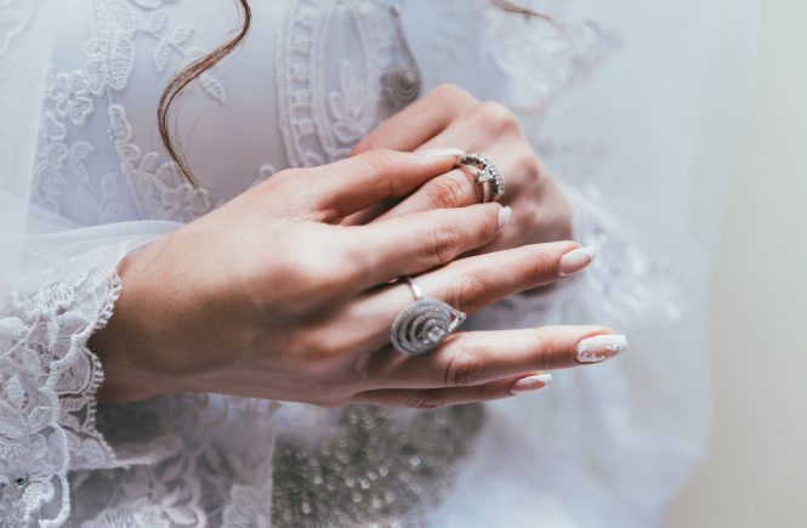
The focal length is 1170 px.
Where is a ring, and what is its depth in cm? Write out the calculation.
Pixel: (424, 323)
Endpoints: (392, 345), (450, 306)
Size in the image = sqrt((450 - 392)**2 + (345 - 306)**2) = 70 px
True size ~ 2.2 cm
Depth = focal length * true size / size in the image = 1170 * 2.2 / 70 = 36.8 cm
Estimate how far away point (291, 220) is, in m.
0.369
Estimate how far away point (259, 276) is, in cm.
35.4
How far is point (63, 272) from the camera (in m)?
0.383
